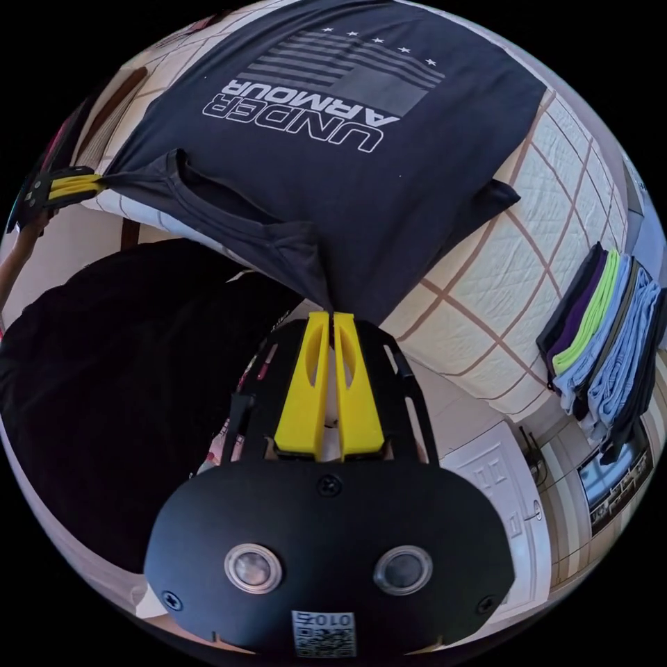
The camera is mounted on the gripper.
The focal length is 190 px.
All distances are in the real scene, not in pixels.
<question>Please estimate how far the spot at (244, 480) lies from the spot at (406, 490). Answer in a sentence.</question>
<answer>The actual distance between the spot at (244, 480) and the spot at (406, 490) is close to 0.046 meters.</answer>
<question>From the camera, how far is the spot at (406, 490)? Answer in a sentence.</question>
<answer>The spot at (406, 490) has a depth from the camera of 0.042 meters.</answer>
<question>The spot at (353, 408) vs the spot at (381, 473): is the first one nearer the camera? Return a boolean.</question>
<answer>False</answer>
<question>How far does the spot at (445, 486) lie from the point of view of this shot? Answer in a sentence.</question>
<answer>Measured from the camera, the spot at (445, 486) is 0.042 meters away.</answer>
<question>Find the depth of the spot at (287, 506). Answer in a sentence.</question>
<answer>The depth of the spot at (287, 506) is 0.040 meters.</answer>
